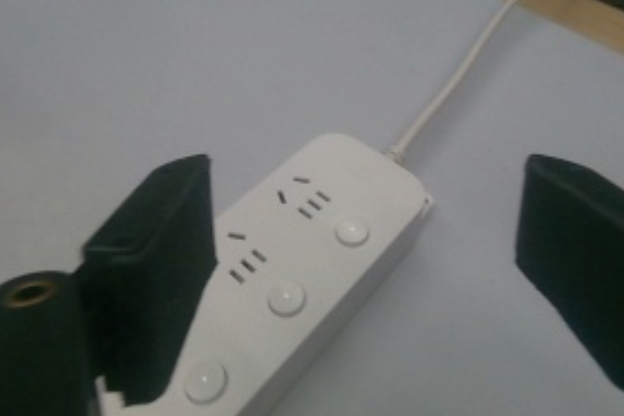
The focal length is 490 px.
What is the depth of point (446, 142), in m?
0.29
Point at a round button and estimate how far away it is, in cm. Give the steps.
Pixel: (206, 381)
Edge pixels: (192, 369), (217, 394)
Size in the image = sqrt((217 - 192)^2 + (394 - 369)^2) = 35 px
Actual size: about 1.3 cm
Distance from the camera = focal length * actual size / size in the image = 490 * 1.3 / 35 = 18.2 cm
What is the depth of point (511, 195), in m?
0.27
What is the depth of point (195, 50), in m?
0.35
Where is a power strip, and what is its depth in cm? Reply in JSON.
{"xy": [314, 233], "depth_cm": 21.2}
